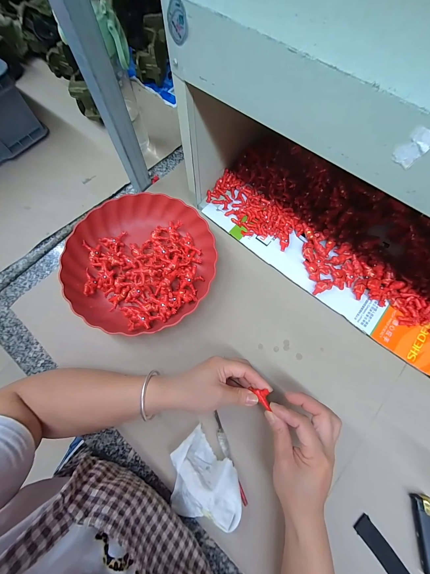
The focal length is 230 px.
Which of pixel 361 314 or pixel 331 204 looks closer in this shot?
pixel 361 314

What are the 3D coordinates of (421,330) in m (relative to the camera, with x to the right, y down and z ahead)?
(0.335, 0.071, 0.369)

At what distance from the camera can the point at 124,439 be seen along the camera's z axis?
0.331m

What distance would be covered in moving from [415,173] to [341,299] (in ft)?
0.808

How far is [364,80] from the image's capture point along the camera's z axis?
0.155 metres

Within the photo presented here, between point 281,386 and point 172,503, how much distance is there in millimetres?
216

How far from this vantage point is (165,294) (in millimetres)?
376

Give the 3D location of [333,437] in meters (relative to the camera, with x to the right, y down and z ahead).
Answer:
(0.140, 0.179, 0.271)

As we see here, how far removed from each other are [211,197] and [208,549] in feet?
1.764

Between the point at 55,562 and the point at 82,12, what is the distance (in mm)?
496

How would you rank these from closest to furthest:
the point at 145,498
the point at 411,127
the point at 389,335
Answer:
1. the point at 411,127
2. the point at 145,498
3. the point at 389,335

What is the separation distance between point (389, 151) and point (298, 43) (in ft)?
0.343

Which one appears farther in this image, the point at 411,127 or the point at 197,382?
the point at 197,382

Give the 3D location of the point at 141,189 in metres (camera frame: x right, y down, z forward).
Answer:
(-0.150, -0.199, 0.466)

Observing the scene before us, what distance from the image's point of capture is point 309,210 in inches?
16.62

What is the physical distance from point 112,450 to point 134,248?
1.049ft

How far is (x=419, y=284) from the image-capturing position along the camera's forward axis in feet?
1.212

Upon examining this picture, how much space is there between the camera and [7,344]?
375 mm

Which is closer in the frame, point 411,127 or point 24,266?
point 411,127

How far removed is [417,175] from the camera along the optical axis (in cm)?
17.4

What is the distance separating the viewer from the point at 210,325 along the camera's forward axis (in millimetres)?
383

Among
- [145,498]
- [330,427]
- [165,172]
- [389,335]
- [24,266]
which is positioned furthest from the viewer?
[165,172]

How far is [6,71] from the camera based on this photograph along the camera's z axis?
0.423 m
